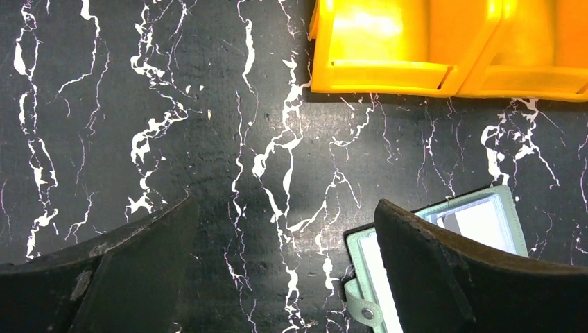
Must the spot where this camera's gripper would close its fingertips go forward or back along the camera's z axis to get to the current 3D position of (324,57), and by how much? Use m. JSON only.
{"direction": "forward", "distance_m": 0.068}

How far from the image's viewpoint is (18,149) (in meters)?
0.26

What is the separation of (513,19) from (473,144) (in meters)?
0.11

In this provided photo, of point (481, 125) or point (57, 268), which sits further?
point (481, 125)

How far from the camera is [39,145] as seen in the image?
0.26 m

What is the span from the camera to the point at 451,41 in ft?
0.77

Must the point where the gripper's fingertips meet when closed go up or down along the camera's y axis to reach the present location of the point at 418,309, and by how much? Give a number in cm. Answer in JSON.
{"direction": "down", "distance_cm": 3.0}

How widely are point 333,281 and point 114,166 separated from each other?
22.1cm

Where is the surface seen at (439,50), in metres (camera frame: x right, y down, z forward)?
(0.128, -0.101, 0.253)

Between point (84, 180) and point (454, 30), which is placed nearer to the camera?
point (454, 30)

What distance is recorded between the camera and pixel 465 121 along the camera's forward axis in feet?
0.91

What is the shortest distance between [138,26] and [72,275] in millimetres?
260

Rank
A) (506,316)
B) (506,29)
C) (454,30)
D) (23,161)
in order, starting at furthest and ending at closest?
(23,161)
(454,30)
(506,29)
(506,316)

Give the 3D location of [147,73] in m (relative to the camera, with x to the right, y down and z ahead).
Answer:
(-0.124, -0.085, 0.262)

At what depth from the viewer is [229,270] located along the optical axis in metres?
0.27

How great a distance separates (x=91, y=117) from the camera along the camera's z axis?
0.26 meters

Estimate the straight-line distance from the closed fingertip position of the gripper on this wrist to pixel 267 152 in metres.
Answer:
0.12

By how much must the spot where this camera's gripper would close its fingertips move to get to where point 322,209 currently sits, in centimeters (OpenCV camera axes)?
(3.3, 1.8, 12.3)

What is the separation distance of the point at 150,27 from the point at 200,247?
19.9 centimetres

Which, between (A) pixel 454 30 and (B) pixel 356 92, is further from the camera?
(B) pixel 356 92

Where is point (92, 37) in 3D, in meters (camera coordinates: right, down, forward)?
(-0.171, -0.116, 0.259)

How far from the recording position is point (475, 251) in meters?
0.08

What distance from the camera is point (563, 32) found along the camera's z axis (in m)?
0.27

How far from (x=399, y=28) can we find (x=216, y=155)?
0.20 meters

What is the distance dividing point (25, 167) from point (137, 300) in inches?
9.81

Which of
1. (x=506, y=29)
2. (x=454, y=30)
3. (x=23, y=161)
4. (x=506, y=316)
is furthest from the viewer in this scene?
(x=23, y=161)

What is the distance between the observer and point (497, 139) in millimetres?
279
